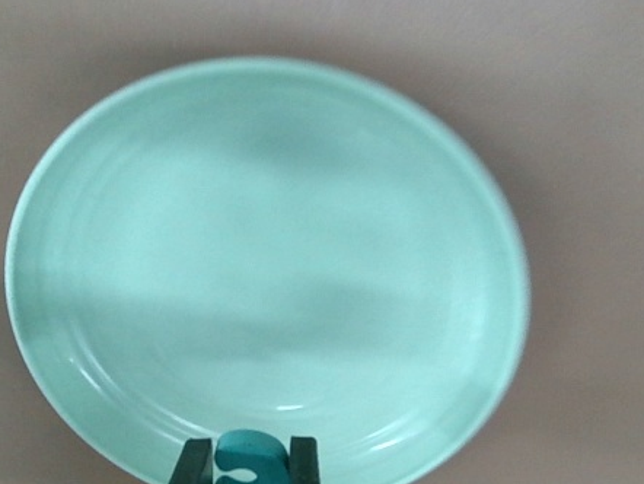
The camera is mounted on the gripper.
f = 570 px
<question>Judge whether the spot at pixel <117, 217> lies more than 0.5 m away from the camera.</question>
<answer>no</answer>
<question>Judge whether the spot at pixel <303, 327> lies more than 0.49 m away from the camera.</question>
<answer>no</answer>
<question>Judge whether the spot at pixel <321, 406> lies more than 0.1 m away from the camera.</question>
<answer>yes</answer>
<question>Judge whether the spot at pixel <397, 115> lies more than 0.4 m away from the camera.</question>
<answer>no</answer>
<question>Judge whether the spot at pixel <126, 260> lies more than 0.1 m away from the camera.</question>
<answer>yes</answer>
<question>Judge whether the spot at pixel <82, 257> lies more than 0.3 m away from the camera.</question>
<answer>no</answer>
